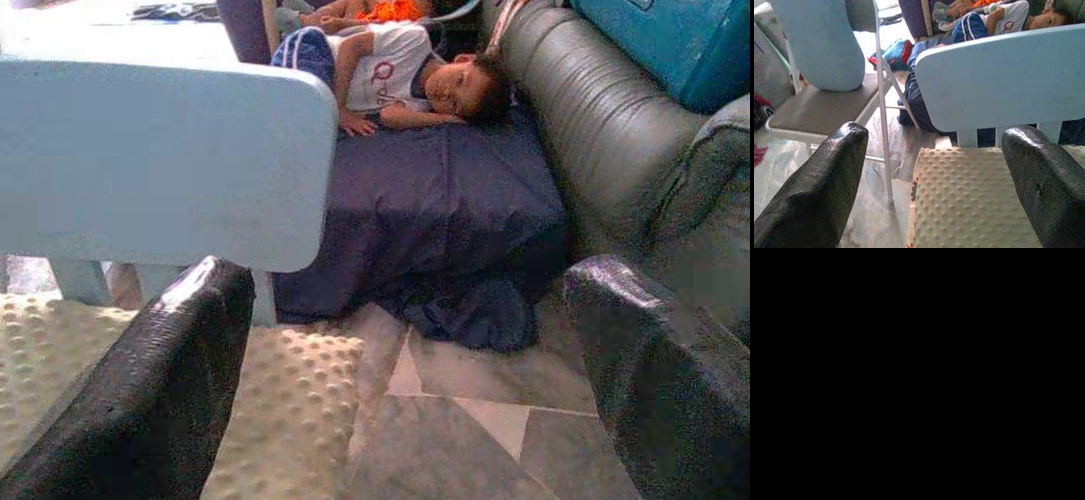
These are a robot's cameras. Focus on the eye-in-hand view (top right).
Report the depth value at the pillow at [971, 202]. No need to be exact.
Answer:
40 cm.
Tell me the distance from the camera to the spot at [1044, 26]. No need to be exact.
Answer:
100 cm.
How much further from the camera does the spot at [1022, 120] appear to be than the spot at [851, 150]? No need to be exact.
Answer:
37 cm.
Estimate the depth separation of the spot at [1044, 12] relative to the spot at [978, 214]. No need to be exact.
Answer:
64 cm.
